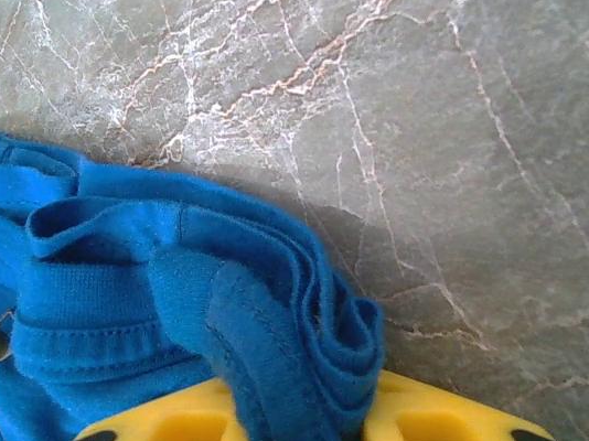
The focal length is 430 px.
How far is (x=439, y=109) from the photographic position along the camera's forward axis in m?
0.074

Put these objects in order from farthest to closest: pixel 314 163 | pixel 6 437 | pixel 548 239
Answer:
1. pixel 6 437
2. pixel 314 163
3. pixel 548 239

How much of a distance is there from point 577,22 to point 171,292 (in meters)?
0.079

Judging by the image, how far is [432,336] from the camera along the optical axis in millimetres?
81

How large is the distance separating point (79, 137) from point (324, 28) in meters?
0.082

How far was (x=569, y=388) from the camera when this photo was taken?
7.0 centimetres

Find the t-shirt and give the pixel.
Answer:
(272, 325)

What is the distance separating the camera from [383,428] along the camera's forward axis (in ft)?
0.211

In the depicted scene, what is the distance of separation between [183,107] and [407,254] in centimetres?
6.3

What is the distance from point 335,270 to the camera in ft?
0.294

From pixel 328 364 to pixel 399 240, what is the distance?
0.091 ft

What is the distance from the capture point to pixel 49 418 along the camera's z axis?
4.56 inches

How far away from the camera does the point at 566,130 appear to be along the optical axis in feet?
0.212

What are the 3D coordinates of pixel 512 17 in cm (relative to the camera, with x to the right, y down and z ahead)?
(3.4, -3.2, 6.6)

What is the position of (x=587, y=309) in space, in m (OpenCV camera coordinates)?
(0.047, 0.014, 0.067)

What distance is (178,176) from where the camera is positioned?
0.330 feet

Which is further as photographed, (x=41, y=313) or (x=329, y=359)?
(x=41, y=313)

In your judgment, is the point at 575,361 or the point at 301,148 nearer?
the point at 575,361
